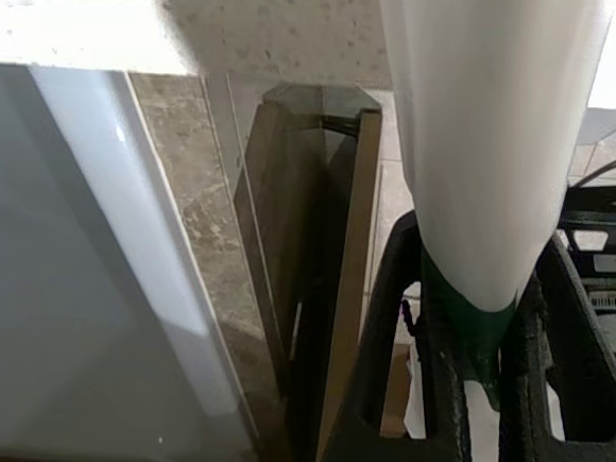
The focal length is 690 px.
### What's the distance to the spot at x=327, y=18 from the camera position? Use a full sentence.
In this image, the depth of the spot at x=327, y=18 is roughly 224 mm.

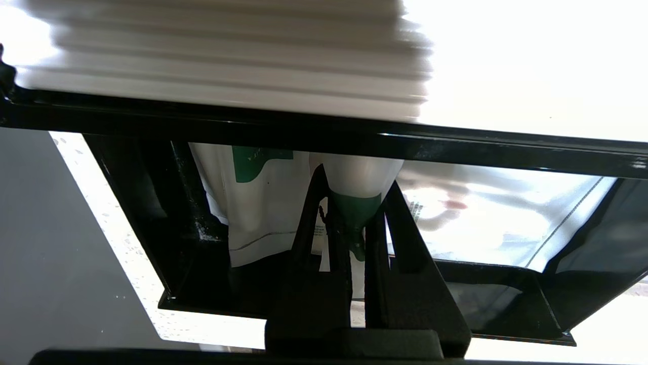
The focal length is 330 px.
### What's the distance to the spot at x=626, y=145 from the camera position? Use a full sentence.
In this image, the depth of the spot at x=626, y=145 is roughly 78 mm.

